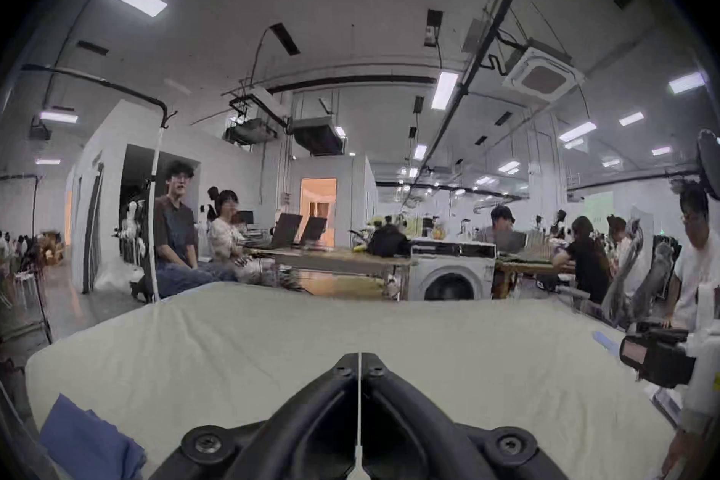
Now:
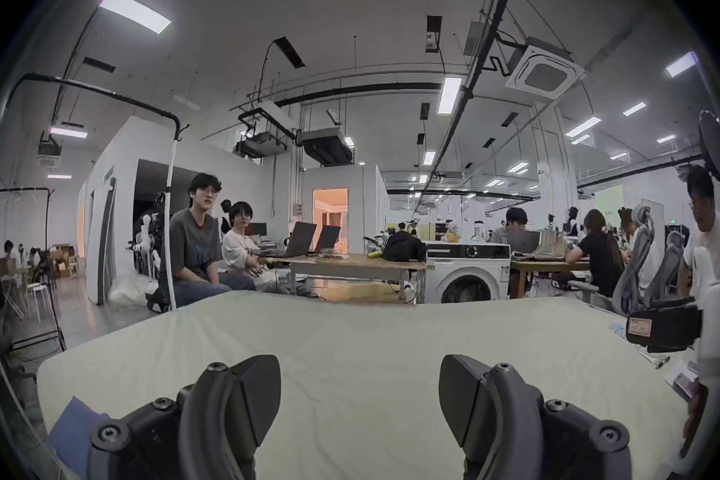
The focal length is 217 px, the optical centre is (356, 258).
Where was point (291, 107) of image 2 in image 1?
[283, 95]
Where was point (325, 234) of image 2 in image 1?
[310, 226]
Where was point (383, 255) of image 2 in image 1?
[368, 249]
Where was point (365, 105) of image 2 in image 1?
[359, 96]
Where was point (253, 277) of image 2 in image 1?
[238, 267]
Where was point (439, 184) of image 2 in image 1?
[429, 179]
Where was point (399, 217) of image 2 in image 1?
[386, 209]
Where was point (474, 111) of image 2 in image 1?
[469, 108]
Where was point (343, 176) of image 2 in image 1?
[332, 166]
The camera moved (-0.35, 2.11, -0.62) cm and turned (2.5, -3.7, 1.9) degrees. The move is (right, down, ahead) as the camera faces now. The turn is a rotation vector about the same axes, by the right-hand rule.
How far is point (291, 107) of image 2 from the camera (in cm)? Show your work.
Match in image 1: (283, 95)
Lens distortion: too large to triangulate
Depth by eye: about 507.4 cm
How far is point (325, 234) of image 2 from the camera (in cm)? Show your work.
Match in image 1: (310, 226)
Lens distortion: small
Without the rotation = (310, 226) rotated by (-2.5, 3.7, -1.9) degrees = (324, 237)
Disparity in y = 237 - 234 = 3 px, too small to triangulate
Depth by eye: about 153.2 cm
